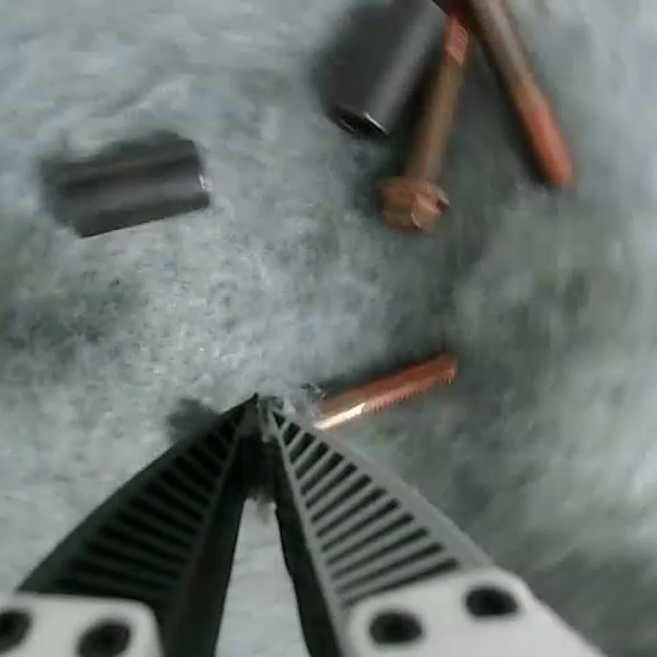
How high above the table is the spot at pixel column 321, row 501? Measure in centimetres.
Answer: 7.2 centimetres
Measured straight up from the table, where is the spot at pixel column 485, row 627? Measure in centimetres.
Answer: 10.4 centimetres
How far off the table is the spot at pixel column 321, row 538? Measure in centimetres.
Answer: 8.1 centimetres
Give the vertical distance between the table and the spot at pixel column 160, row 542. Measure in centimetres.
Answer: 7.8 centimetres
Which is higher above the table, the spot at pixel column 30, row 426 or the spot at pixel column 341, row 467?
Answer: the spot at pixel column 341, row 467
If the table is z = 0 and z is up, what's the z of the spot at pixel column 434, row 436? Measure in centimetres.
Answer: 0.0 centimetres
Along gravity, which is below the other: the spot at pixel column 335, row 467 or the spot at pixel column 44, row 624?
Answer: the spot at pixel column 335, row 467
